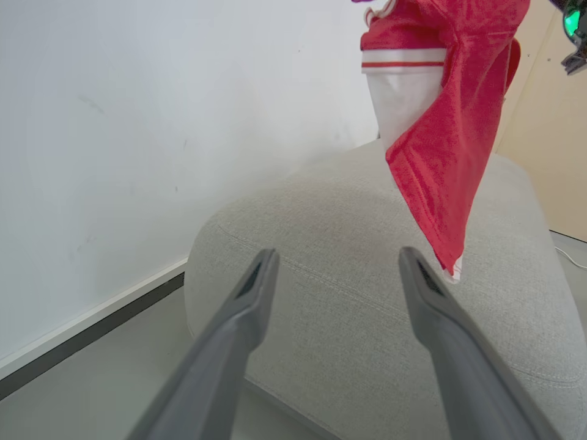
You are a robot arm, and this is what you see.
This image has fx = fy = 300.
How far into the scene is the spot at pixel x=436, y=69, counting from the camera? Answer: That's 22.0 centimetres.
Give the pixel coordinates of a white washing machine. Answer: There isn't a white washing machine in this view.
